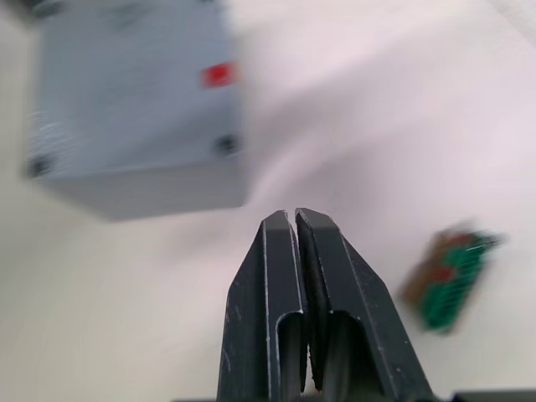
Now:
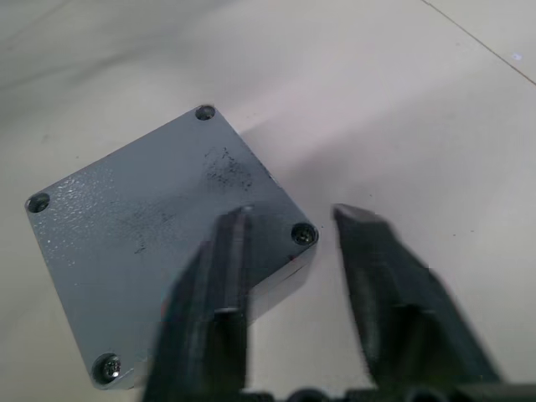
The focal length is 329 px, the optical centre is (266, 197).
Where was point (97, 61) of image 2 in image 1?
out of view
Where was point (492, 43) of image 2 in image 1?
out of view
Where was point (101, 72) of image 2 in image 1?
out of view
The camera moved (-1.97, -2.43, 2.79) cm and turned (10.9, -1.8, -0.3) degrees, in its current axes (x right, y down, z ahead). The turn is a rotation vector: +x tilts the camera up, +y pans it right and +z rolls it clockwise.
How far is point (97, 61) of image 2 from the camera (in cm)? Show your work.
Match in image 1: out of view, so can't triangulate
Depth by eye ~ 23.5 cm
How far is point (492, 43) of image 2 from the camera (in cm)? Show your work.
Match in image 1: out of view, so can't triangulate
Depth by eye ~ 22.9 cm
